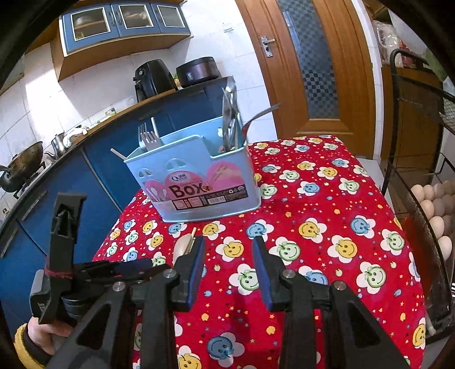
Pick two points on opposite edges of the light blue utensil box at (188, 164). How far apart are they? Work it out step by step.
True size: about 15.7 cm
Edges: (178, 130), (206, 219)
Size in pixels = sqrt((206 - 178)^2 + (219 - 130)^2) = 93 px
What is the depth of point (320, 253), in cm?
17.9
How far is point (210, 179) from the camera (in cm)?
24.3
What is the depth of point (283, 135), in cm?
138.0
